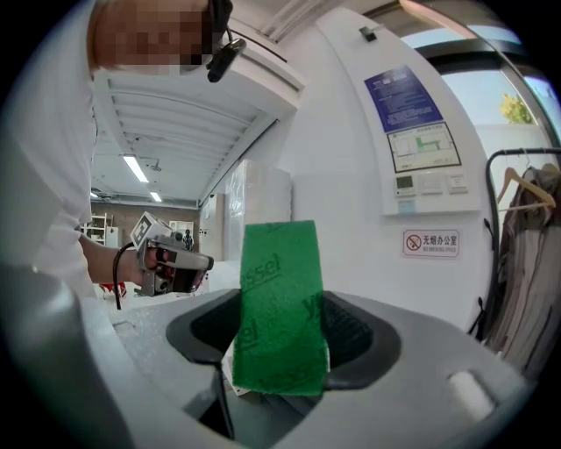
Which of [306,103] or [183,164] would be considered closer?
[306,103]

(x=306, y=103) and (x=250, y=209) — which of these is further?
(x=306, y=103)

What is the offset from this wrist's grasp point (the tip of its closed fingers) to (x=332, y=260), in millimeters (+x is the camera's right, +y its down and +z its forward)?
(318, 171, 634)

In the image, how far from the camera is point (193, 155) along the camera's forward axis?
221.0 cm

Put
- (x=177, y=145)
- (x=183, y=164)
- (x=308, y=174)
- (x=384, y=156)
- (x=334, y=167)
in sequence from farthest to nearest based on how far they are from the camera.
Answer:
(x=183, y=164) > (x=177, y=145) > (x=308, y=174) > (x=334, y=167) > (x=384, y=156)

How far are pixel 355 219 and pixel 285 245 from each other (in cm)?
67.7

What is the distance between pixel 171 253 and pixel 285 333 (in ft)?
0.731

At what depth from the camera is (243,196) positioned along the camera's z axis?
76.6 centimetres

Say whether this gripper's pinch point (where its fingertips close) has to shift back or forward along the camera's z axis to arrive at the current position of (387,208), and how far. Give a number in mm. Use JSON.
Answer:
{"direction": "forward", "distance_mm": 391}

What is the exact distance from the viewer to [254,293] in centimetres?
10.0

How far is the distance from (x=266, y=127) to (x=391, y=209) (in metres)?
1.619

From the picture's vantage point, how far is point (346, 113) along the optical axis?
0.679 metres

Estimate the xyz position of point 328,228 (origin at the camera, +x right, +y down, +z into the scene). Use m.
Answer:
(0.293, 0.032, 0.782)

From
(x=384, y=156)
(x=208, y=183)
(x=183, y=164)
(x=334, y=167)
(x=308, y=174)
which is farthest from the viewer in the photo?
(x=208, y=183)

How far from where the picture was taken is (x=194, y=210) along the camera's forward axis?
5309 millimetres

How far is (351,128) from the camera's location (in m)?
0.662

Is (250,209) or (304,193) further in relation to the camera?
(304,193)

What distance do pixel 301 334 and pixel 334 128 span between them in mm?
1061

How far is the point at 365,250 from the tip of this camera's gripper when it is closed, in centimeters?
66.9

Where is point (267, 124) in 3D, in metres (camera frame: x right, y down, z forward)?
(-0.150, -1.193, 1.370)

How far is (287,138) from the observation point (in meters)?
1.139

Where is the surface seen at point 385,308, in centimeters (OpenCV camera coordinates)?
(6.5, 5.2, 6.0)

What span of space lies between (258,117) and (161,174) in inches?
122.36

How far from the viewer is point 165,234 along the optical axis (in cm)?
21.8

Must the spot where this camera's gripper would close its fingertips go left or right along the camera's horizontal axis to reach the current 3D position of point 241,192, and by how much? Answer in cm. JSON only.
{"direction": "left", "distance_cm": 23.4}

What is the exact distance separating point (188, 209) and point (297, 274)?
21.505 feet

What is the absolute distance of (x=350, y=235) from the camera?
0.673m
